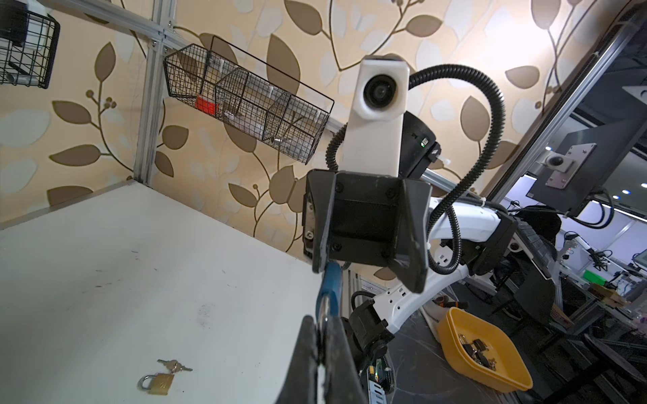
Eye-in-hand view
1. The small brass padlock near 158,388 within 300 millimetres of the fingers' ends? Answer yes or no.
No
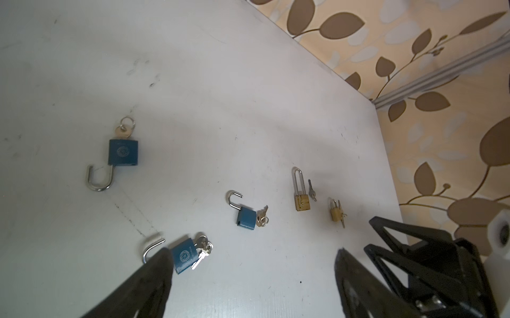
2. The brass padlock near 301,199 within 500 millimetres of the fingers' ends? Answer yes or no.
Yes
